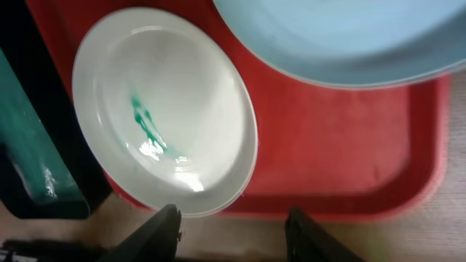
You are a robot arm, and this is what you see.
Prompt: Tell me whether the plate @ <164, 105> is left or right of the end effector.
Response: Left

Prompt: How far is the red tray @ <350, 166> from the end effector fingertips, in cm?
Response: 12.4 cm

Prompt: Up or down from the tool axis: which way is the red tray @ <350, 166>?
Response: Down

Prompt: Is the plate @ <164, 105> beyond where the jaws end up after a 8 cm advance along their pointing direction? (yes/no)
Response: Yes

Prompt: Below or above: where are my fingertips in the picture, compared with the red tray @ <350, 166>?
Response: Below

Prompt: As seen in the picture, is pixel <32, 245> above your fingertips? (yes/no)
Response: No

